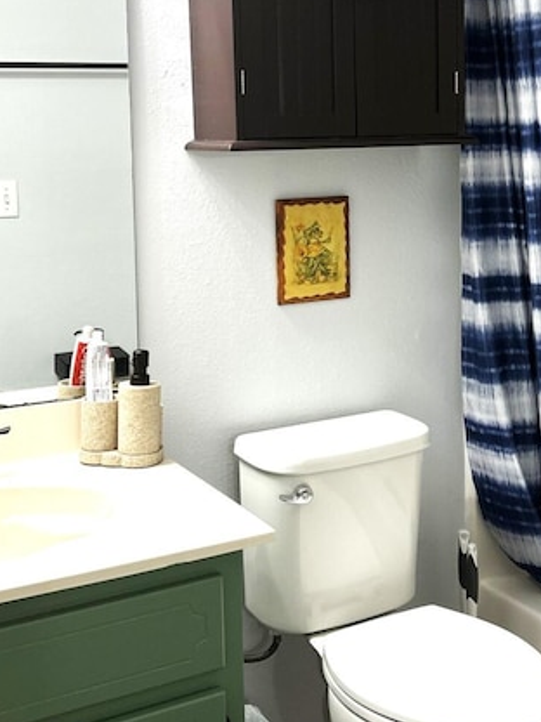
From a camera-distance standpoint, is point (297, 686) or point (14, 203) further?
point (297, 686)

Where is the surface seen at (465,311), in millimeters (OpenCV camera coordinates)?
(449, -113, 2587)

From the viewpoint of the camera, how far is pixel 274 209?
2438mm

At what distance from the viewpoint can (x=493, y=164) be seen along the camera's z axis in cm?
247

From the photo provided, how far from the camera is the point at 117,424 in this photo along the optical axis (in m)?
2.23

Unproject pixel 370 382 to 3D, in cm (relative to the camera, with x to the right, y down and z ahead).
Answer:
(23, 5, 262)

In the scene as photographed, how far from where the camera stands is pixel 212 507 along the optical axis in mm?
1942

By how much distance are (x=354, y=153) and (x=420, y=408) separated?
0.63 metres

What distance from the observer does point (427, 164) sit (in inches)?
102

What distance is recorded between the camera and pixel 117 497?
80.4 inches

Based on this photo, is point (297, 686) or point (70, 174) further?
point (297, 686)

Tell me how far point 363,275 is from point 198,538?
3.15 feet

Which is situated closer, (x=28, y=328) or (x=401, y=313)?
(x=28, y=328)

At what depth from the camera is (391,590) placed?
2.43m

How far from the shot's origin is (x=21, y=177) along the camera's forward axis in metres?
2.18

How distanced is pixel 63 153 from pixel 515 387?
1.12 m

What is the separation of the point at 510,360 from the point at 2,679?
1332mm

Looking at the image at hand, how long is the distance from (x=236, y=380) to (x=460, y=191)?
2.27 ft

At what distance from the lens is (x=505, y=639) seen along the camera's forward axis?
85.1 inches

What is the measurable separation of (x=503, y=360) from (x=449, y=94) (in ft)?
2.02

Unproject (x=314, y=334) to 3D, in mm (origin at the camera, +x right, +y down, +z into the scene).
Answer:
(99, -61, 2541)
